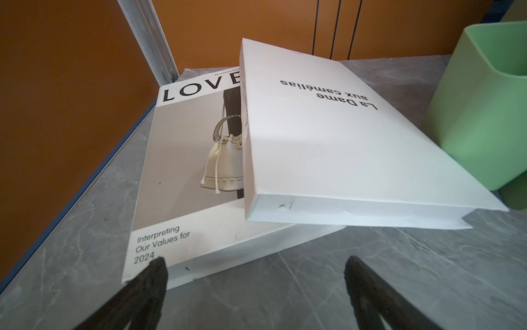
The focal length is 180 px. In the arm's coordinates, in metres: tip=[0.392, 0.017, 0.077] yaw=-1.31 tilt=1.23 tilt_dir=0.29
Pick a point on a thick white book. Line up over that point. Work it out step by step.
Thick white book: at (191, 227)
Where the gripper would land: (262, 296)
Gap right in the picture: about -0.050 m
Gap up in the picture: about 0.034 m
Picture right, in the arm's axes = (cos(yaw), sin(yaw)) = (cos(-1.31), sin(-1.31)) = (0.258, -0.966)
Picture up, in the arm's axes = (-sin(yaw), cos(yaw)) = (0.966, 0.258)
Move = gap right * picture right + gap up * picture up = -0.050 * (0.258, -0.966) + 0.034 * (0.966, 0.258) = (0.020, 0.057) m
New position = tip + move = (0.392, 0.017) + (0.020, 0.057) = (0.412, 0.074) m
Distance to move = sqrt(0.020^2 + 0.057^2) = 0.060 m
Lined up before the move (within 0.02 m)? 0.060 >= 0.02, so no
